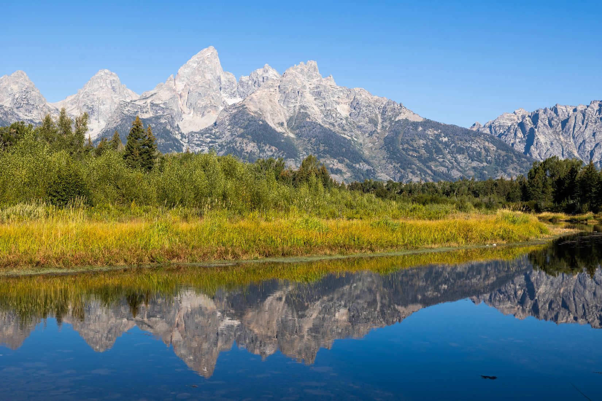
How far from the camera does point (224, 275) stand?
73.5 ft

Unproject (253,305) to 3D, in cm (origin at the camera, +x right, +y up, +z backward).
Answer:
(-162, -358, -1678)

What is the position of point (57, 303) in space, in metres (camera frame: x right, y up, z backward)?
(-8.24, -3.48, -16.67)

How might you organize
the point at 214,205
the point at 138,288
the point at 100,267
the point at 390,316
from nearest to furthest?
the point at 390,316
the point at 138,288
the point at 100,267
the point at 214,205

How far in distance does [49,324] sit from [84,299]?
2890mm

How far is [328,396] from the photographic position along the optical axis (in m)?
9.55

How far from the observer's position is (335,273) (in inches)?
932

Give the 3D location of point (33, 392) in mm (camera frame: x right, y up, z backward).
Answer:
(-5162, -3711, -9508)

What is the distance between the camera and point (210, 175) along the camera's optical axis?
52344 millimetres

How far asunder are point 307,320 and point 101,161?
45527 mm

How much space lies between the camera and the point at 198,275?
2252 centimetres

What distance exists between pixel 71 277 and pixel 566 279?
75.0 ft

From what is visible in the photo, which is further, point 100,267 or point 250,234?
point 250,234

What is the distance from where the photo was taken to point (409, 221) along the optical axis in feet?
149

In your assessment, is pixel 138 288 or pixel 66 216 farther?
pixel 66 216

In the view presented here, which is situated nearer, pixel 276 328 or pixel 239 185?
pixel 276 328

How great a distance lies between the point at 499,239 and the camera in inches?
1609

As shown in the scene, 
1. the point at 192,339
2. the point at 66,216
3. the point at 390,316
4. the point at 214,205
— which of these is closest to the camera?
the point at 192,339

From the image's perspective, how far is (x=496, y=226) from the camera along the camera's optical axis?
41906mm

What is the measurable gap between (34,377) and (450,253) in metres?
27.4

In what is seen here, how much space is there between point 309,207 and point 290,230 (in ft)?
71.1

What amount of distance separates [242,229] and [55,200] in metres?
19.8

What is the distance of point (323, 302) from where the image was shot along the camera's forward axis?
17.6 meters
